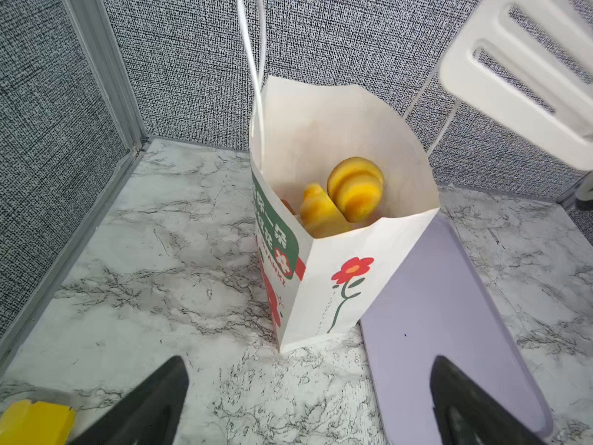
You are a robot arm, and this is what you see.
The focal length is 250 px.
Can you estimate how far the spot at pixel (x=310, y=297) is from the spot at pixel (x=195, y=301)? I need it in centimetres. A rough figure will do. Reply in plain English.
Going straight from the spot at pixel (x=195, y=301) to the spot at pixel (x=310, y=297) covers 23 centimetres.
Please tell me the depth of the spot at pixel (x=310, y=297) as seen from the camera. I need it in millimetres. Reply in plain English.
The distance from the camera to the spot at pixel (x=310, y=297) is 223 millimetres.
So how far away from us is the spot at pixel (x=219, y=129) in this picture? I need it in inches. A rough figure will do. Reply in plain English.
In this image, the depth of the spot at pixel (x=219, y=129) is roughly 24 inches.
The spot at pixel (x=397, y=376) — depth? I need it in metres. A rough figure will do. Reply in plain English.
The spot at pixel (x=397, y=376) lies at roughly 0.35 metres from the camera.
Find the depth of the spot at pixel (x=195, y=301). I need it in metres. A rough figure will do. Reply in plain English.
The distance between the lens and the spot at pixel (x=195, y=301) is 0.37 metres.
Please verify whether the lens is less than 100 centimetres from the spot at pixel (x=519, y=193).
Yep
